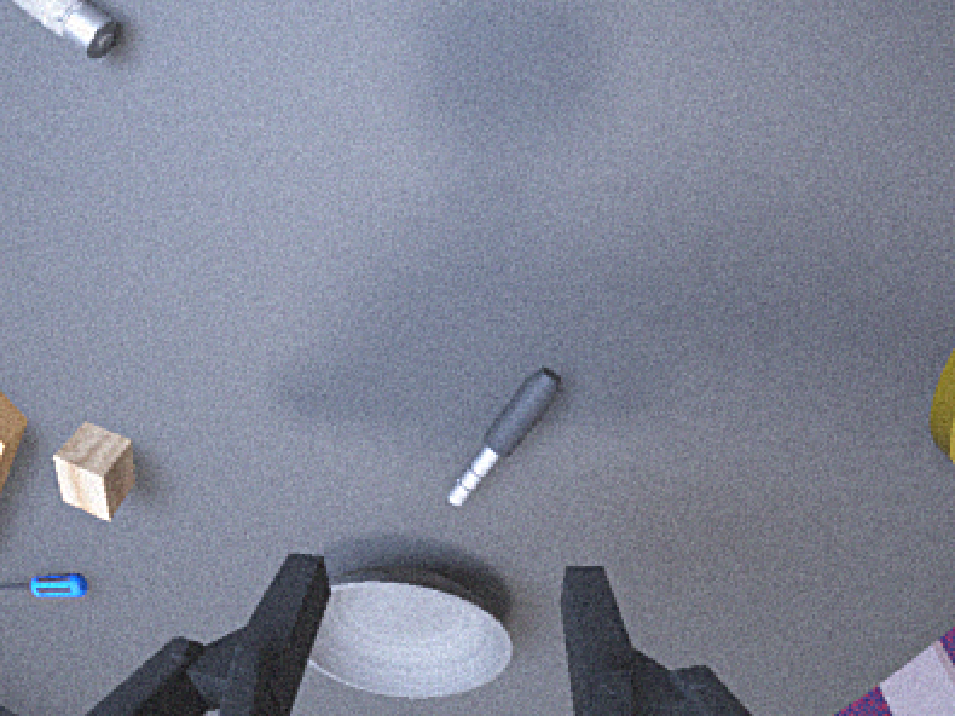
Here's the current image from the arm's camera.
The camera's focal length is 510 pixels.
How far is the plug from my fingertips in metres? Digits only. 0.066
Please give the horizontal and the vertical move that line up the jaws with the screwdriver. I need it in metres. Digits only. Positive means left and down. [0.263, 0.111]
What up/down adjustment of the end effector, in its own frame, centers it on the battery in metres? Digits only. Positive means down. -0.152
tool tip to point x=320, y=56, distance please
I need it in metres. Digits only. 0.141
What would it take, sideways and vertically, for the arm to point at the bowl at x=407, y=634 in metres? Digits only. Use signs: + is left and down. [0.034, 0.124]
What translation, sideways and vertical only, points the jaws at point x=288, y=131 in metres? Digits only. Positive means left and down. [0.047, -0.103]
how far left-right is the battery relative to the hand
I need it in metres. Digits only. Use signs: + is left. 0.111
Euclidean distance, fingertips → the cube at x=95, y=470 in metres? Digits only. 0.153
